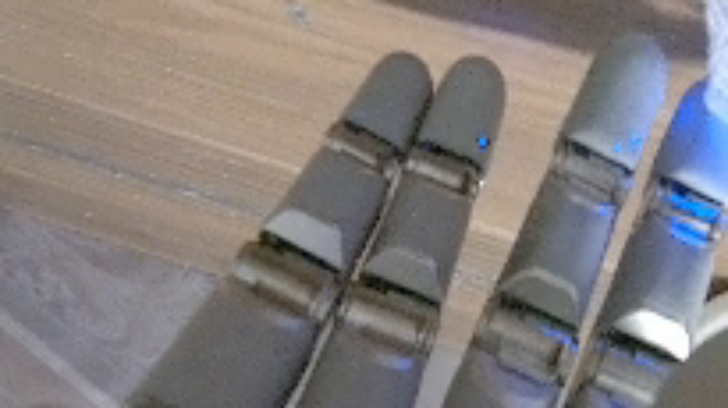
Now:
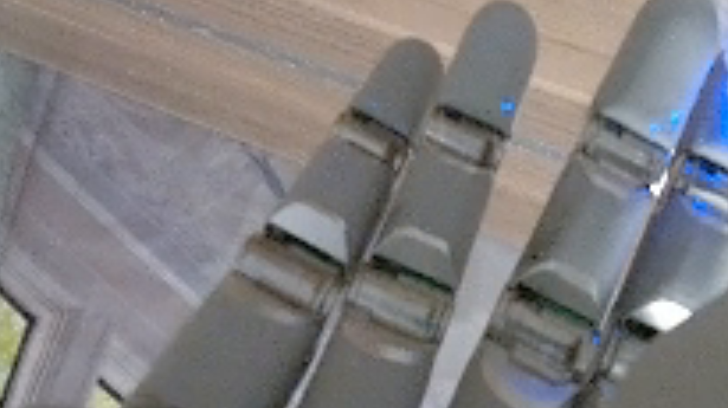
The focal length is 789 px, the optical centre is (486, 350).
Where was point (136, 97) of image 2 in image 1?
[89, 232]
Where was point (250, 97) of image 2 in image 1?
[229, 243]
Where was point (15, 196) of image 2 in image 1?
out of view
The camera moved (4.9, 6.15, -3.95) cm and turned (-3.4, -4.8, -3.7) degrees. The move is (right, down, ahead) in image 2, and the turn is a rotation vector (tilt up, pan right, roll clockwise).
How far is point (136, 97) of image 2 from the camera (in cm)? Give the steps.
Same point in image 1: (89, 232)
Lens distortion: small, but non-square pixels can throw off triangulation
Depth: about 71.3 cm
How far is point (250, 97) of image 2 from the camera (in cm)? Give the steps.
Same point in image 1: (229, 243)
Lens distortion: small, but non-square pixels can throw off triangulation
Depth: about 56.2 cm
